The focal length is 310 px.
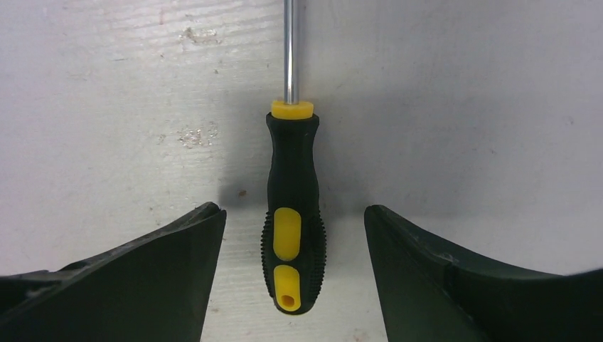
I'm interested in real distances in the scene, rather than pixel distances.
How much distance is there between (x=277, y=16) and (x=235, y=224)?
101 mm

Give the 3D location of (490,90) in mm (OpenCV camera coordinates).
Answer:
(79, -33, 127)

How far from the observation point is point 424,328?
8.2 centimetres

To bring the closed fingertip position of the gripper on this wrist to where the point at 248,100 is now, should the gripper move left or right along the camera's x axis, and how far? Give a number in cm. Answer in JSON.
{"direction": "left", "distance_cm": 1.9}

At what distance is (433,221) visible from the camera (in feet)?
0.512

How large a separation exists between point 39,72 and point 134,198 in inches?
2.66

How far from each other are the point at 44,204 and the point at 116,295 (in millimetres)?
136

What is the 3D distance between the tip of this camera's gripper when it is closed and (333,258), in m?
0.041

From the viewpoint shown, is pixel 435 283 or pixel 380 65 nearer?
pixel 435 283

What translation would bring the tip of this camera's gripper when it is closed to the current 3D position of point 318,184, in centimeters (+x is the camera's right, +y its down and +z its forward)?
(1.2, -1.1, 0.0)

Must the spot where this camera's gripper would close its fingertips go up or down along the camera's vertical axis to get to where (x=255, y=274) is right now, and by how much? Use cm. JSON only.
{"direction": "down", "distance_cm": 4.1}

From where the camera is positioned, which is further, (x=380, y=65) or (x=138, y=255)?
(x=380, y=65)

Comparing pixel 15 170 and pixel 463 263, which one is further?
pixel 15 170

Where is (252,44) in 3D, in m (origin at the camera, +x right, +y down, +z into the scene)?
(-0.018, -0.050, 0.123)

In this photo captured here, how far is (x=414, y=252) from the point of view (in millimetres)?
89

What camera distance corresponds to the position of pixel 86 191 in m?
0.156

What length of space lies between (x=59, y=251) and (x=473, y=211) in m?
0.226

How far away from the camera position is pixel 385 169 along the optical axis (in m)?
0.144

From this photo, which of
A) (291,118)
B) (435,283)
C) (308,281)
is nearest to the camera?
(435,283)

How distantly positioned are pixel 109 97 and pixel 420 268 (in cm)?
14.0

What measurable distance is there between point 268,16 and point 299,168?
6.0 cm

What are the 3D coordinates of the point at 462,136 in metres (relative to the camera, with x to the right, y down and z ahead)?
(0.072, -0.015, 0.136)

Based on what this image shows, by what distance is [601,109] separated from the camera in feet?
0.422

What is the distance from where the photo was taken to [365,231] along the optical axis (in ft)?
0.525

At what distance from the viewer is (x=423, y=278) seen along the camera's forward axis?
0.272 ft

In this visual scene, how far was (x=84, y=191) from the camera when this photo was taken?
6.14 inches

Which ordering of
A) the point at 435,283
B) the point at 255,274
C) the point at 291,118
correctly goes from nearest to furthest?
1. the point at 435,283
2. the point at 291,118
3. the point at 255,274
